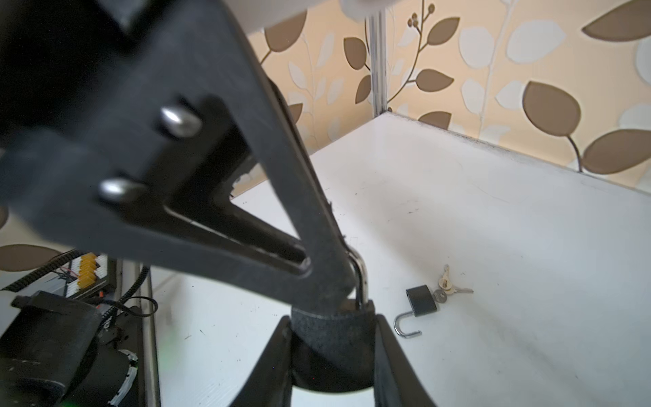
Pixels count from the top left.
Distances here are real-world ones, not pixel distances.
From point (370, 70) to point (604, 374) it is 0.736m.
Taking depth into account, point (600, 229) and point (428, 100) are 0.440m apart.
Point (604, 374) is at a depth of 0.227m.
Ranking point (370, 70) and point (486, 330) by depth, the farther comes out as point (370, 70).
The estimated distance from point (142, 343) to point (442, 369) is 0.400m.
